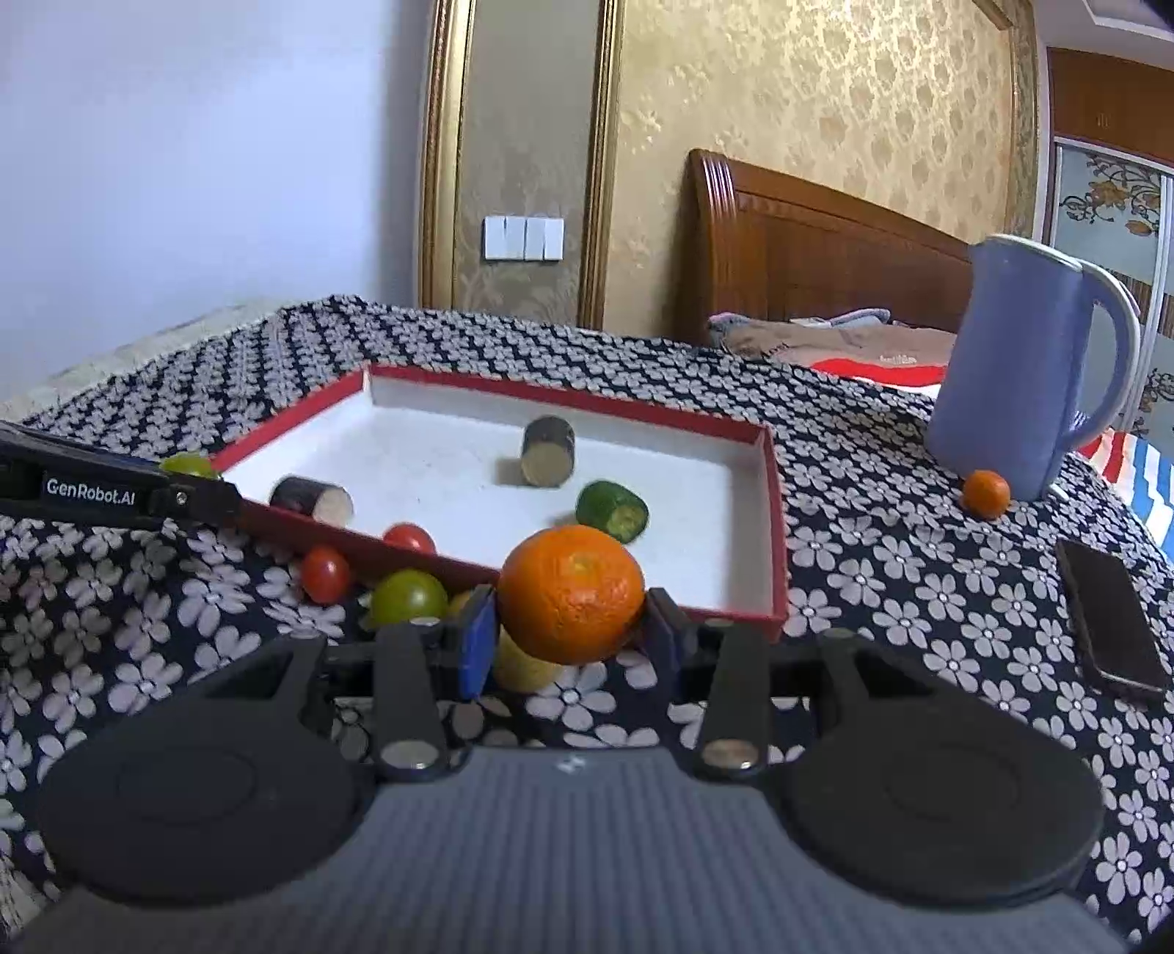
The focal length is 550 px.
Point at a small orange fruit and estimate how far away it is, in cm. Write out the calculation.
Location: (569, 584)
Edges: (497, 595), (643, 595)
Size in the image = 643 - 497 = 146 px
Actual size ≈ 3.8 cm
Distance from the camera = focal length * actual size / size in the image = 550 * 3.8 / 146 = 14.3 cm
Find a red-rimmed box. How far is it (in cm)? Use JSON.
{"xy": [422, 448], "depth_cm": 37.7}
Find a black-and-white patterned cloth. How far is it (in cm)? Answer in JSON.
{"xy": [111, 621], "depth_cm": 19.3}
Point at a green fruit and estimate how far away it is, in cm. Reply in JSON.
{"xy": [409, 594], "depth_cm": 21.5}
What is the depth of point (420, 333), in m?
0.66
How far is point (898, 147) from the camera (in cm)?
141.1
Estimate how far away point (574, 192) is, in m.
1.08
